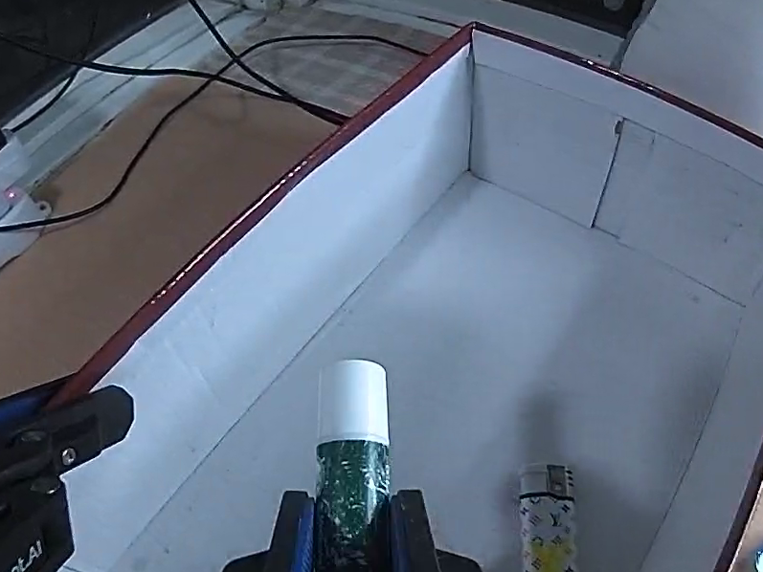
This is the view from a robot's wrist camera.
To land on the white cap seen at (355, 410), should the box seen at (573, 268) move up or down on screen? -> Down
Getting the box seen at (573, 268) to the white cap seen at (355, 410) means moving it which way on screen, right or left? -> Left
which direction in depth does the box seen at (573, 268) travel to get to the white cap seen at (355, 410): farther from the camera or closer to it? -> Closer
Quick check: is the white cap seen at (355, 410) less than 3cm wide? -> Yes
